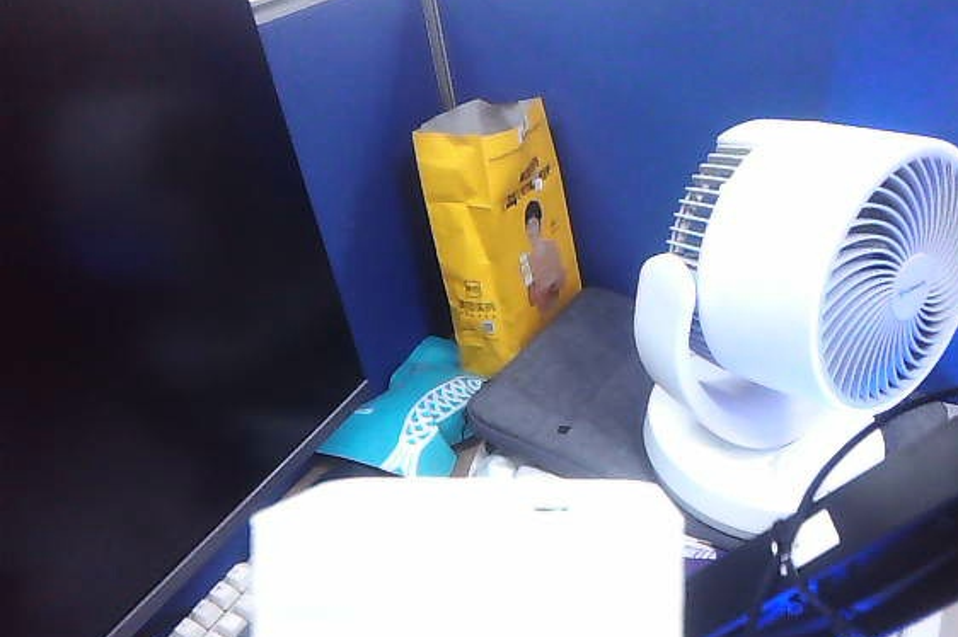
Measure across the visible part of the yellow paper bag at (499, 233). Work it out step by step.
Real span ≈ 15.8 cm
Opposite edges: (437, 247), (569, 218)
Apparent span = √((569 - 437)² + (247 - 218)²) = 135 px
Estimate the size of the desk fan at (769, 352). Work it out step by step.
Real span ≈ 32.6 cm
Opposite edges: (686, 506), (890, 131)
Apparent span = √((890 - 686)² + (506 - 131)²) = 427 px
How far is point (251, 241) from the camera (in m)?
0.523
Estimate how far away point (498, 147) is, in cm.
75.2
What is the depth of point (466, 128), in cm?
81.0
